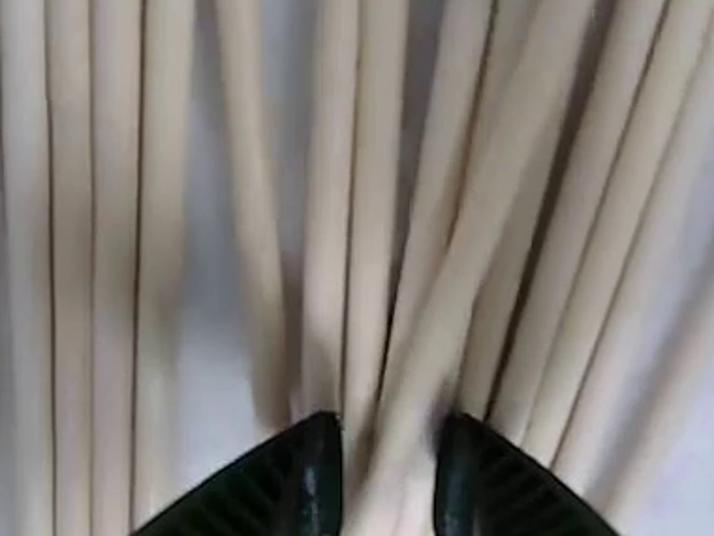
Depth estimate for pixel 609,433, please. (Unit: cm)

13.4 centimetres

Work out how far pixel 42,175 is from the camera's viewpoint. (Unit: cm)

12.3 centimetres

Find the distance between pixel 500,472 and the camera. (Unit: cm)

11.4 centimetres

